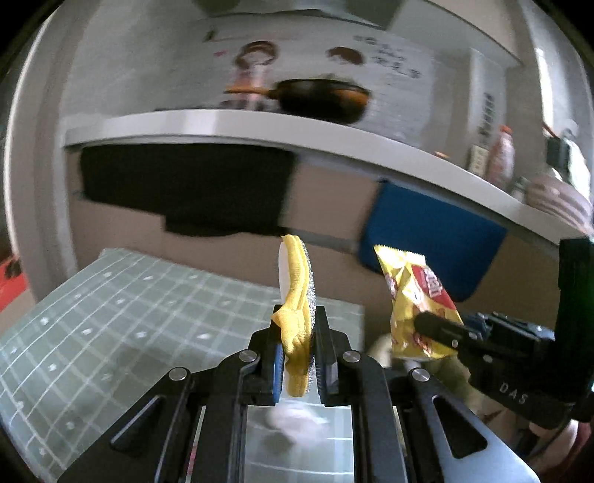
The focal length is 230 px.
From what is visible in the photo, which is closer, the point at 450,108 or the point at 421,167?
the point at 421,167

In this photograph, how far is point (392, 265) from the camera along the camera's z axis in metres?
0.179

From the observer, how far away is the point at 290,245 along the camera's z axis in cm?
12.1

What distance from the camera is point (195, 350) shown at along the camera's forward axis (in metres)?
0.290

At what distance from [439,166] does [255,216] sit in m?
0.370

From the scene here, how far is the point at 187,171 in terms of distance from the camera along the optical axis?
1.343ft

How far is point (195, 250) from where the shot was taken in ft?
1.596

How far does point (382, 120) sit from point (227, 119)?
751mm

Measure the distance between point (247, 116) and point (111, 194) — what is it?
42.1 cm

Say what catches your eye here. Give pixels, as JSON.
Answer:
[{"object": "green grid tablecloth", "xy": [92, 334]}]

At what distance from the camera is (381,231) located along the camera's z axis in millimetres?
427

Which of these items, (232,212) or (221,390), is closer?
(221,390)

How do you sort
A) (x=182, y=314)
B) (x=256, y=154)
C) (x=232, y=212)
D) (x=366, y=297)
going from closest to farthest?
(x=182, y=314)
(x=256, y=154)
(x=232, y=212)
(x=366, y=297)

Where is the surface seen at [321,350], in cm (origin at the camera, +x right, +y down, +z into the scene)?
(0.9, 3.8, 8.2)

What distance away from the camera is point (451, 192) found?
1.273 ft

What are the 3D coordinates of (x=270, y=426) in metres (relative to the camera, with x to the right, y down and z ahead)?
(-0.032, 0.205, 0.208)

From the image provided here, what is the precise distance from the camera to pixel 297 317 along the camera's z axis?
97 millimetres

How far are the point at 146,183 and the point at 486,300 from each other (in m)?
0.911
